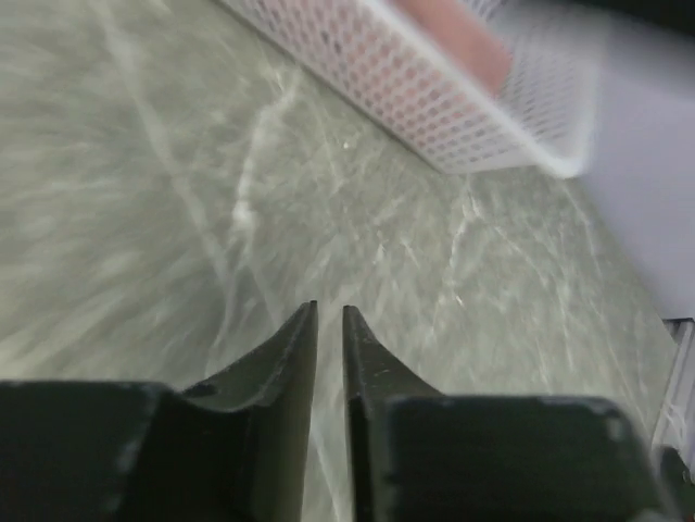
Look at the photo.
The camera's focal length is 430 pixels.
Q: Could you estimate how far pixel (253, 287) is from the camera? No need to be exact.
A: 26 cm
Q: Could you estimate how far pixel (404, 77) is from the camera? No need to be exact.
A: 28 cm
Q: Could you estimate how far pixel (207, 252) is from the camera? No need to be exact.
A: 25 cm
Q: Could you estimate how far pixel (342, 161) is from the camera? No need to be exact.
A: 32 cm
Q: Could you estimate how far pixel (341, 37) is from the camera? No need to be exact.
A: 27 cm
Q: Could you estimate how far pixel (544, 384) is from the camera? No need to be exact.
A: 38 cm
